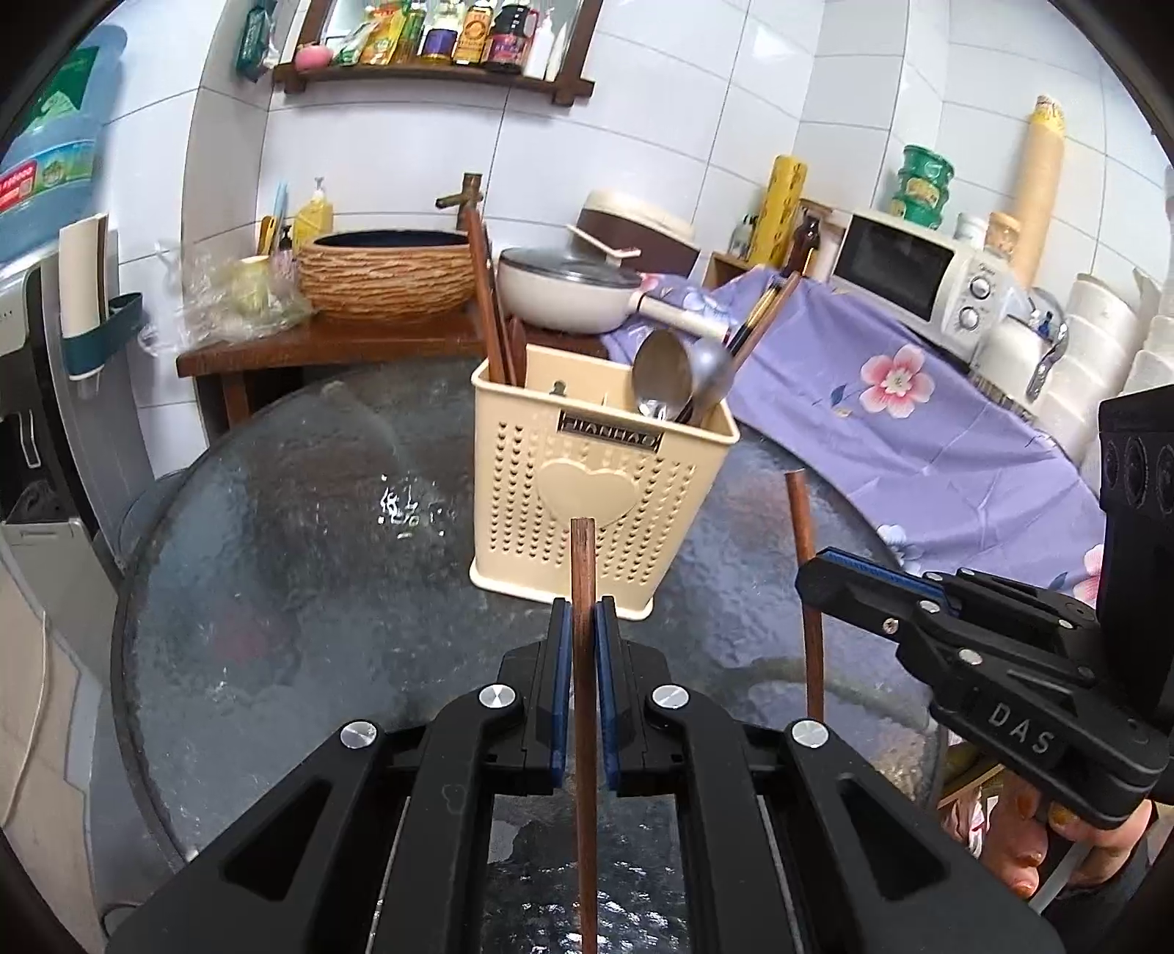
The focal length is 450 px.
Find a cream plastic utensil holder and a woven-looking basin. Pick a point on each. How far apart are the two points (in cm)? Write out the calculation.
Cream plastic utensil holder: at (599, 485), depth ≈ 24.9 cm
Woven-looking basin: at (386, 276), depth ≈ 61.1 cm
Offset in the image plane ≈ 47.5 cm
Depth offset = 61.1 - 24.9 = 36.2 cm
Straight-line distance = √(offset in the image plane² + depth offset²) = √(47.5² + 36.2²) = 59.7 cm
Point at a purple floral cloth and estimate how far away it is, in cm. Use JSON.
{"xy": [881, 412], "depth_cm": 72.5}
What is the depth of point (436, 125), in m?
0.757
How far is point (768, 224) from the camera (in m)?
1.022
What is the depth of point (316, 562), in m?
0.293
